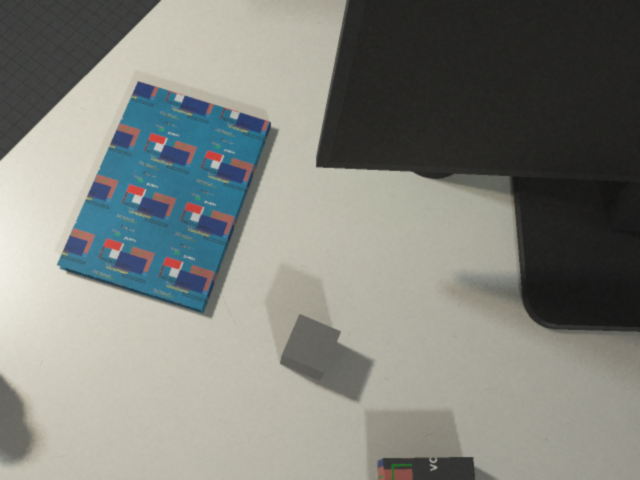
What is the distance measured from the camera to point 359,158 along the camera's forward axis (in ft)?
1.79

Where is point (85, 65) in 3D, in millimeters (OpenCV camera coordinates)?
(-444, -331, 1486)

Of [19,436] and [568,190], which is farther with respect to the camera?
[568,190]

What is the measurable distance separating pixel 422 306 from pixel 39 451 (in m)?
0.33

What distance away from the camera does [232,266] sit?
2.192 ft

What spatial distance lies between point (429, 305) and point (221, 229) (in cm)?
18.9

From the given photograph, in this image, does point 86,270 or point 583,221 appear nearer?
point 86,270

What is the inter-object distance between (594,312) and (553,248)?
0.07 metres

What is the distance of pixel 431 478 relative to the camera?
0.59m

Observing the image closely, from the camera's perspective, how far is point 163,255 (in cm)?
65.5

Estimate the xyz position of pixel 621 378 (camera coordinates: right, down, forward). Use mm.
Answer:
(256, 117, 665)

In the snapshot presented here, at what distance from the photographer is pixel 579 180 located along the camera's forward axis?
2.348ft

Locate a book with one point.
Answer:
(166, 197)

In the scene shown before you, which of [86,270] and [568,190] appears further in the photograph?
[568,190]

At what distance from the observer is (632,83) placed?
1.483ft

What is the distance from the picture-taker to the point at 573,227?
0.70m

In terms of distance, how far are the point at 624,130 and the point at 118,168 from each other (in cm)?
40.8

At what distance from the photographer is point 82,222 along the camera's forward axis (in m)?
0.66
